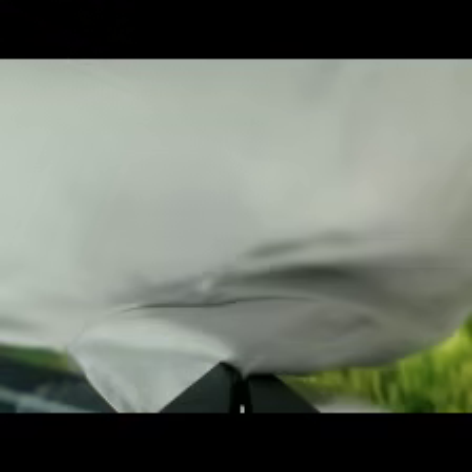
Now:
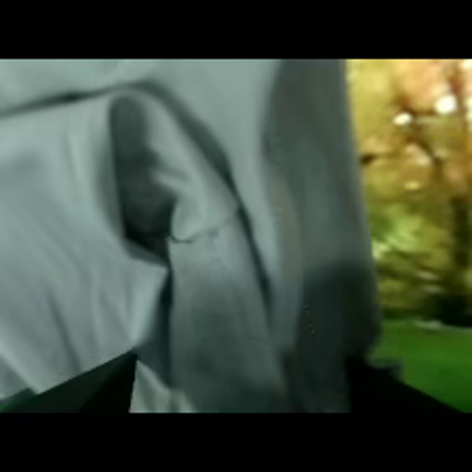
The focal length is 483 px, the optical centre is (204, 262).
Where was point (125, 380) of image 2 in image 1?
on the gripper
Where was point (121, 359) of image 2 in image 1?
on the gripper
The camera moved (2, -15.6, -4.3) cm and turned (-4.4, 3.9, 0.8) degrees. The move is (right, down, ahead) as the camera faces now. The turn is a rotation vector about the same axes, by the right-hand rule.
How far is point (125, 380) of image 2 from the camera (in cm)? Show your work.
Same point in image 1: it moves with the camera, so can't triangulate
Depth by eye ≈ 15.2 cm
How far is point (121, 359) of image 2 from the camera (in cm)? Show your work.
Same point in image 1: it moves with the camera, so can't triangulate
Depth by eye ≈ 15.5 cm
